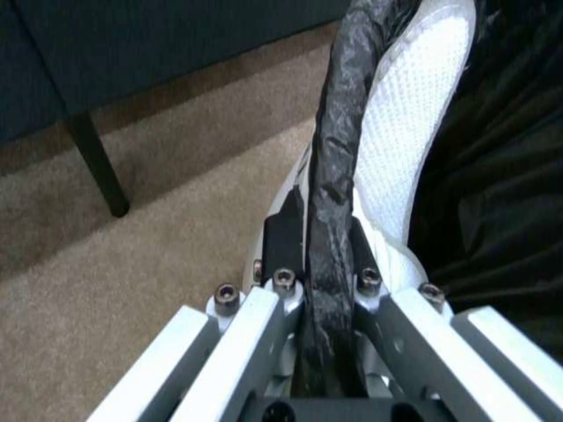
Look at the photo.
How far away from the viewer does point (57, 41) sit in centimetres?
22.3 centimetres
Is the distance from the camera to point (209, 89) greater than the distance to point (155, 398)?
yes
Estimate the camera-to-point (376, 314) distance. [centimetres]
9.4 centimetres
